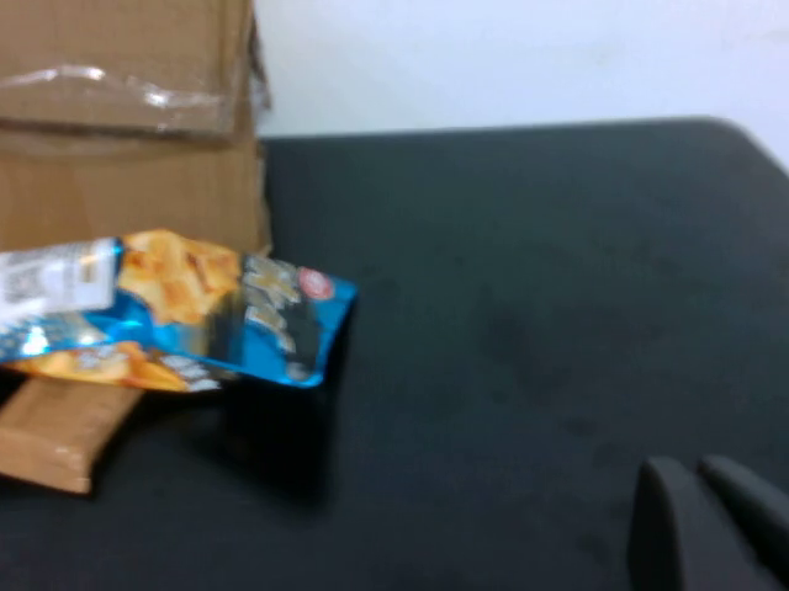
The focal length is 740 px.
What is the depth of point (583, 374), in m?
0.406
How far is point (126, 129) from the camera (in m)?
0.375
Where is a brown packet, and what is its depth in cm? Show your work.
Location: (58, 424)
Edge pixels: (61, 488), (73, 382)
Size in pixels = √((73 − 61)² + (488 − 382)²) = 107 px
Physical size ≈ 5.1 cm
Depth = focal length × physical size / size in pixels = 740 × 5.1 / 107 = 35.3 cm
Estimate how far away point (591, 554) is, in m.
0.323
